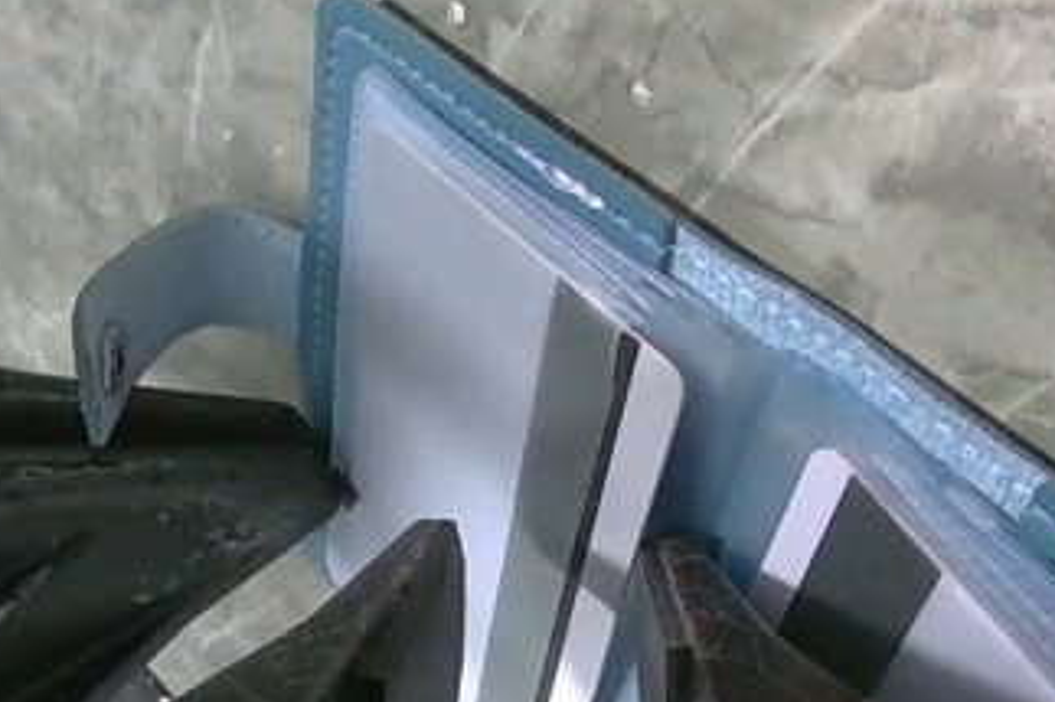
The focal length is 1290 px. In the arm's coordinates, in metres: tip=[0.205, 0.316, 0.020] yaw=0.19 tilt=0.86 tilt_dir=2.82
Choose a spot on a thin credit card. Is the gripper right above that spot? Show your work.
Thin credit card: at (854, 589)
Spot straight below the gripper: (598, 523)
Offset right in the picture ≈ 0.034 m
Offset up in the picture ≈ 0.008 m, ignoring height (the point only appears below the landing spot because of the viewpoint)
Picture right, in the arm's axes = (cos(yaw), sin(yaw)) = (cos(0.19), sin(0.19)) = (0.982, 0.189)
Picture up, in the arm's axes = (-sin(yaw), cos(yaw)) = (-0.189, 0.982)
Move = offset right × picture right + offset up × picture up = 0.034 × (0.982, 0.189) + 0.008 × (-0.189, 0.982) = (0.032, 0.014) m
Goal = tip + move = (0.205, 0.316) + (0.032, 0.014) = (0.237, 0.330) m
Distance to move = √(0.032² + 0.014²) = 0.035 m
Lined up (within 0.02 m)? 0.035 ≥ 0.02, so no
